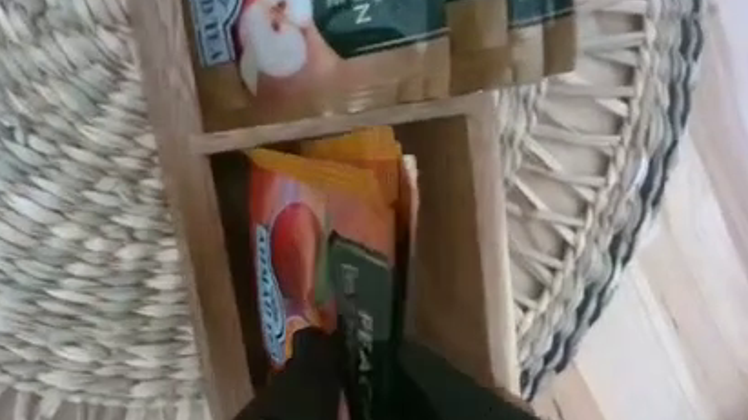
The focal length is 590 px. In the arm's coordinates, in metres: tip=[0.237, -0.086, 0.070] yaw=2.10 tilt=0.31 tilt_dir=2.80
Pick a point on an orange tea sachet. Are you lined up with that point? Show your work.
Orange tea sachet: at (304, 268)
Spot straight below the gripper: (274, 272)
Error right in the image ≈ -0.009 m (measured parallel to the ground, though from here the point appears right of the landing spot)
Error up in the image ≈ 0.016 m
Image right, in the arm's axes = (cos(yaw), sin(yaw)) = (cos(2.10), sin(2.10)) = (-0.505, 0.863)
Image up, in the arm's axes = (-sin(yaw), cos(yaw)) = (-0.863, -0.505)
Move = error right × image right + error up × image up = -0.009 × (-0.505, 0.863) + 0.016 × (-0.863, -0.505) = (-0.009, -0.016) m
New position = tip + move = (0.237, -0.086) + (-0.009, -0.016) = (0.228, -0.102) m
Distance to move = √((-0.009)² + (-0.016)²) = 0.018 m
Lined up (within 0.02 m)? 0.018 < 0.02, so yes
